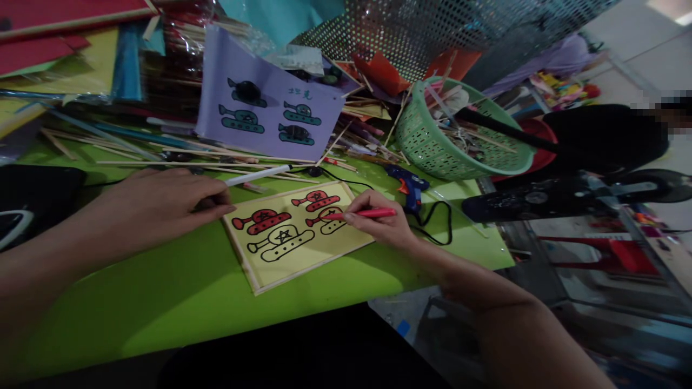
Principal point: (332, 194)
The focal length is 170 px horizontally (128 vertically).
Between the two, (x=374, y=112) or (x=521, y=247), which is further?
(x=521, y=247)

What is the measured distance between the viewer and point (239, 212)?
22.8 centimetres

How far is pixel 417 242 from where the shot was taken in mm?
232

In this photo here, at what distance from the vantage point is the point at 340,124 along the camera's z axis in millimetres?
338

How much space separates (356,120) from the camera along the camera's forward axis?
35.0cm

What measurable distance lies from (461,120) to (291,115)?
0.42 m

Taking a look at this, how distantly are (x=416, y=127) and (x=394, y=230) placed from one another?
0.851 ft

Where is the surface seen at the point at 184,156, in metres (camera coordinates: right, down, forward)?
(-0.197, -0.067, 0.228)

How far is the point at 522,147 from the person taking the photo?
386 mm

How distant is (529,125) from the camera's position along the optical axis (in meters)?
0.90

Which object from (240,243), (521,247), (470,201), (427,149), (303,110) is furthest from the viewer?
(521,247)

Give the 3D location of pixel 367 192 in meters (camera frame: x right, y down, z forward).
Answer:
(0.045, -0.004, 0.216)

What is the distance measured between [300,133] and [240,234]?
0.21 meters

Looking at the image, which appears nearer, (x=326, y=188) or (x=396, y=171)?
(x=326, y=188)

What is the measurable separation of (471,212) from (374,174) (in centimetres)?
24.7

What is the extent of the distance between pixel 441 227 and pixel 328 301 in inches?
10.67

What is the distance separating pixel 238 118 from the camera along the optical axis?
0.23 m

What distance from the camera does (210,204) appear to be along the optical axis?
0.690 ft

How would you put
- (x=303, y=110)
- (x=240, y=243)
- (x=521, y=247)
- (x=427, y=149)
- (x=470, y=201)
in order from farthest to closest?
(x=521, y=247) > (x=470, y=201) > (x=427, y=149) > (x=303, y=110) > (x=240, y=243)

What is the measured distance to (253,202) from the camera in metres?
0.24

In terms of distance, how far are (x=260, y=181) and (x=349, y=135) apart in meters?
0.22

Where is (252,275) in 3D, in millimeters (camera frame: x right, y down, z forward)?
(-95, 127, 203)

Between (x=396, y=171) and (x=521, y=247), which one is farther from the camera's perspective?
(x=521, y=247)
